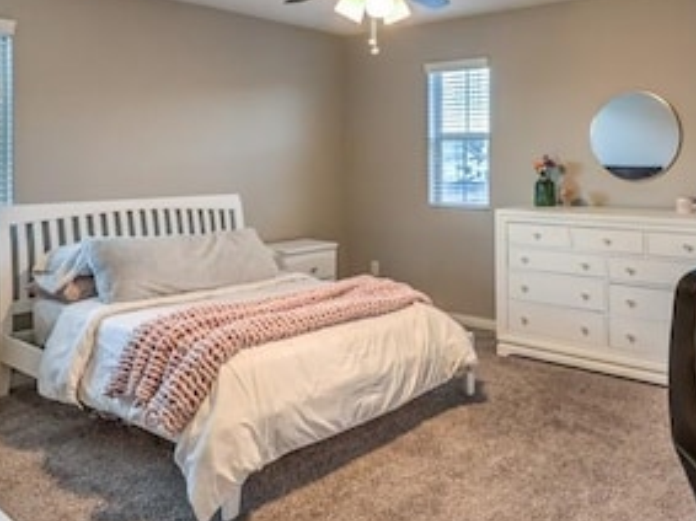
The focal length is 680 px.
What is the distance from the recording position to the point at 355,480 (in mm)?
3080

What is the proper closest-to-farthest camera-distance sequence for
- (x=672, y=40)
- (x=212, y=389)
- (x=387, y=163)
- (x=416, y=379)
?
(x=212, y=389) < (x=416, y=379) < (x=672, y=40) < (x=387, y=163)

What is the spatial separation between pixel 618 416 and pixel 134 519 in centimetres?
233

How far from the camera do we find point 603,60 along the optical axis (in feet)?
14.8

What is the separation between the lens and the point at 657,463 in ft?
9.90

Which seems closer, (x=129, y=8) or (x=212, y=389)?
(x=212, y=389)

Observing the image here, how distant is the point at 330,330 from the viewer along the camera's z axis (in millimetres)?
3256

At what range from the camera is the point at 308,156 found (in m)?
6.05

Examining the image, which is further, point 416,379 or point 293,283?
point 293,283

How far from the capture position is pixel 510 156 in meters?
5.18

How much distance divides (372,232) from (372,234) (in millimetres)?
23

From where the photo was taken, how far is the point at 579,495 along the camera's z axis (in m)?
2.81

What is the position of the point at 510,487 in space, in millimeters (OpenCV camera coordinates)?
(697, 936, 2908)

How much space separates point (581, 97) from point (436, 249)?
181 centimetres

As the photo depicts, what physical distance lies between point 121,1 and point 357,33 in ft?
6.70

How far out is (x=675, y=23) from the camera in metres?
4.12

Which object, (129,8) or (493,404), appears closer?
(493,404)

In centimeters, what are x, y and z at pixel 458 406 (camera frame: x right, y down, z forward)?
(64, 79, 384)

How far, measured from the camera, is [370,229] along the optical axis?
6.28 metres

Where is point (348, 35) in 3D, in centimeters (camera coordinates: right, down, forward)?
(2, -206, 608)

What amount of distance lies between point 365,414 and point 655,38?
3126 millimetres

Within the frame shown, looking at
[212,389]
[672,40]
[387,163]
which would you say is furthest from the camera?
[387,163]

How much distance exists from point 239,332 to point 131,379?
1.62ft
